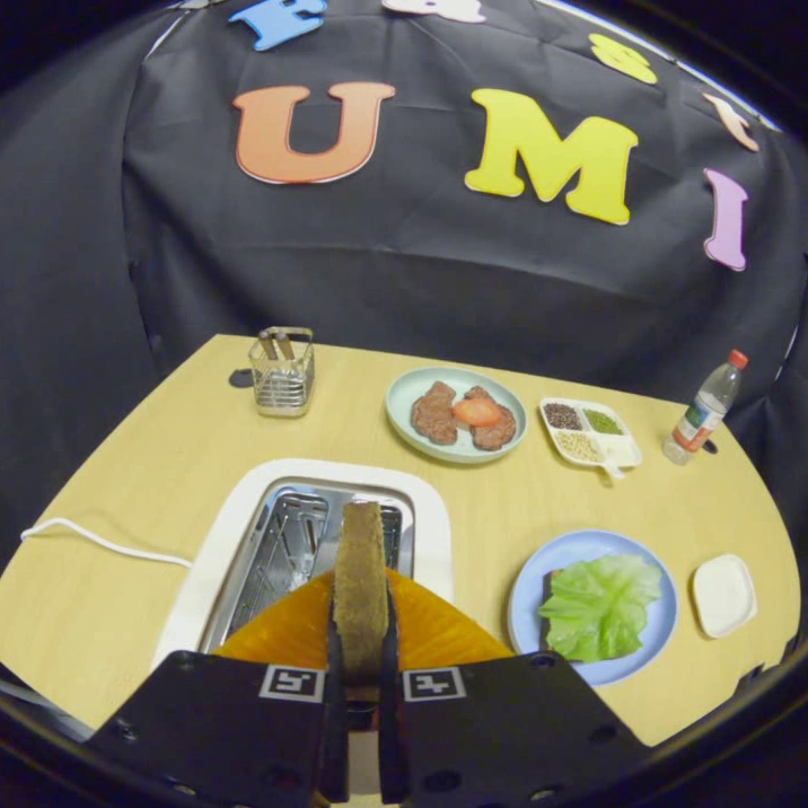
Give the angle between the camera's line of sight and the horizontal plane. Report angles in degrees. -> 36 degrees
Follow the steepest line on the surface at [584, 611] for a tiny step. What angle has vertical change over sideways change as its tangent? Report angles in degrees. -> 11 degrees
